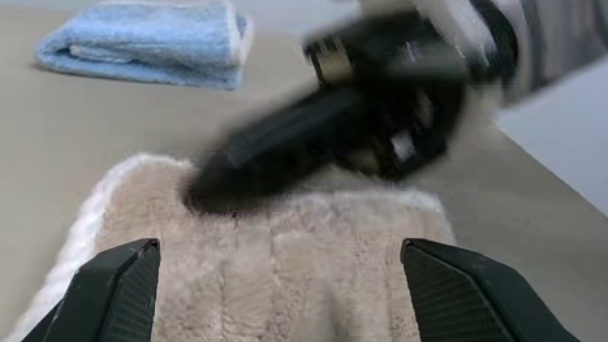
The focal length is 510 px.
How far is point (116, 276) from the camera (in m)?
0.08
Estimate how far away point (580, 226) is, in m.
0.28
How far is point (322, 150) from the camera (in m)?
0.20
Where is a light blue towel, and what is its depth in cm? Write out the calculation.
Location: (142, 42)
Opposite edges: (56, 29), (249, 47)
Size in the image = √((249 − 56)² + (47 − 29)²) = 194 px
Physical size ≈ 16.5 cm
Distance = focal length × physical size ÷ size in the image = 510 × 16.5 ÷ 194 = 43.4 cm
